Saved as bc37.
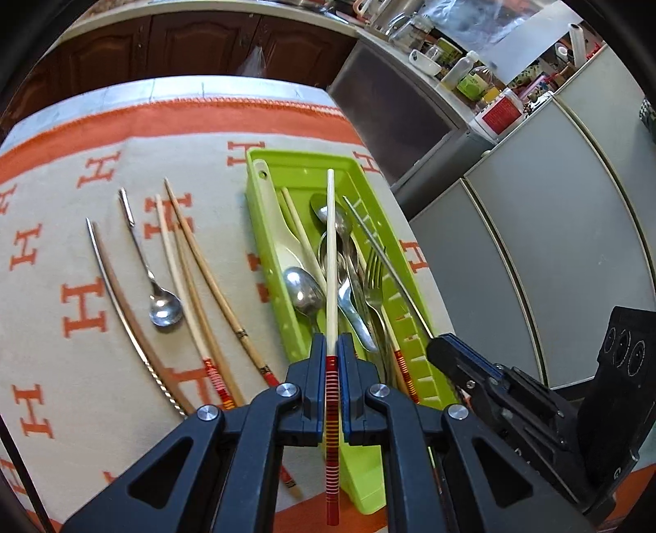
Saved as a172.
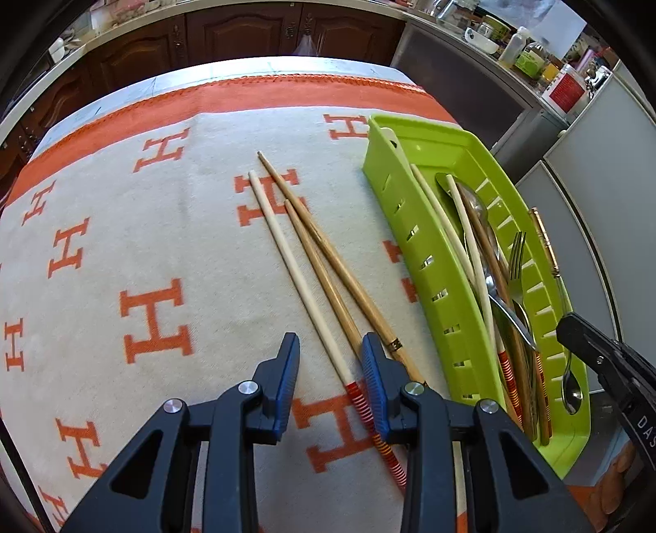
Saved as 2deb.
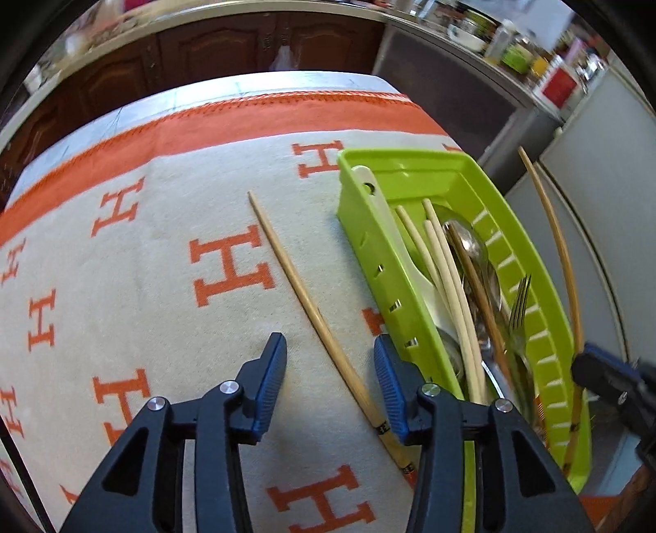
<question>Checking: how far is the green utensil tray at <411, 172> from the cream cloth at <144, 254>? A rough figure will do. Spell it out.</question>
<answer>Eighteen centimetres</answer>
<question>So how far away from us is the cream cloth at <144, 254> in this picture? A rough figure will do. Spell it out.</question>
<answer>Thirteen centimetres</answer>
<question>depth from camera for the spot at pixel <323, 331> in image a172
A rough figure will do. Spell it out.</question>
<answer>Thirteen centimetres</answer>
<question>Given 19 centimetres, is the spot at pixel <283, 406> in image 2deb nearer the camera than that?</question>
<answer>Yes</answer>
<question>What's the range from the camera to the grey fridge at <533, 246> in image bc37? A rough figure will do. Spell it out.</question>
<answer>Thirty-nine centimetres</answer>
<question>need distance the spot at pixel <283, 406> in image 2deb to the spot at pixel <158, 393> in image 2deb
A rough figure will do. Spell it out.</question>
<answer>Seven centimetres</answer>
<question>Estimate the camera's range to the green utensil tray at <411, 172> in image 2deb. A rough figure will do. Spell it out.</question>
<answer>Fifteen centimetres</answer>
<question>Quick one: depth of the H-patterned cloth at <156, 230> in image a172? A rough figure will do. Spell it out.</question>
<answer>Fourteen centimetres</answer>
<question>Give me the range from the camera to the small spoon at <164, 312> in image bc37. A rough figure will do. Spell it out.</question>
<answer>Fifteen centimetres</answer>
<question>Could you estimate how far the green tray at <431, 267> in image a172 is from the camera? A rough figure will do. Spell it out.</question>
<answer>Thirteen centimetres</answer>
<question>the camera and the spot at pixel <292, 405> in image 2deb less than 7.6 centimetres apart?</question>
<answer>No</answer>
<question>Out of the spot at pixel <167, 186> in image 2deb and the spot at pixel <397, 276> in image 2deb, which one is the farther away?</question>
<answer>The spot at pixel <167, 186> in image 2deb</answer>
